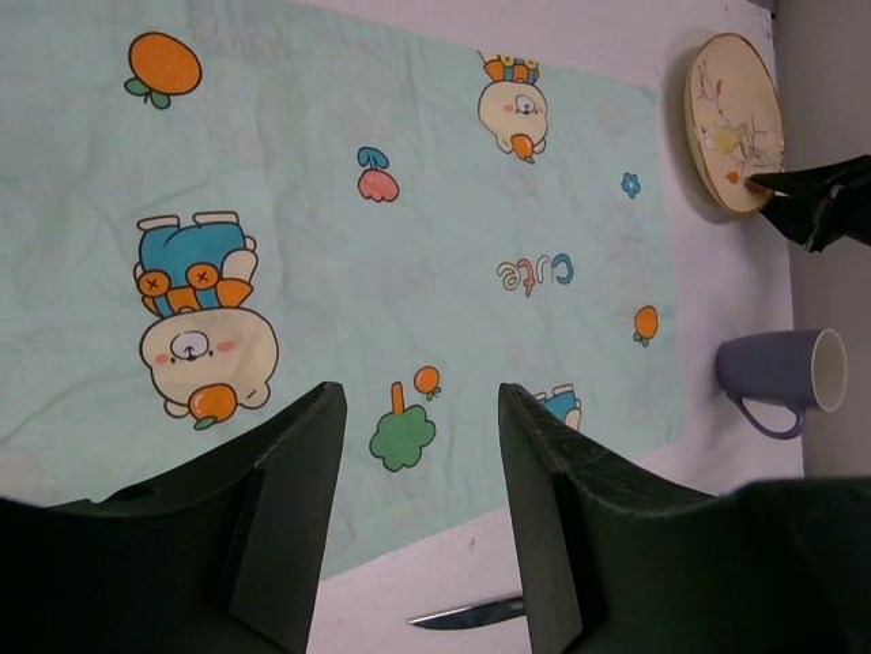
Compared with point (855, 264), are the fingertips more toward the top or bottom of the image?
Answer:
bottom
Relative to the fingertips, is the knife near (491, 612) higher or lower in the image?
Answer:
lower
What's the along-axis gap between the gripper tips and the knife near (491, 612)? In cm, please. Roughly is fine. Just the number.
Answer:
1
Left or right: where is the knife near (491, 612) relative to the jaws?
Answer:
right
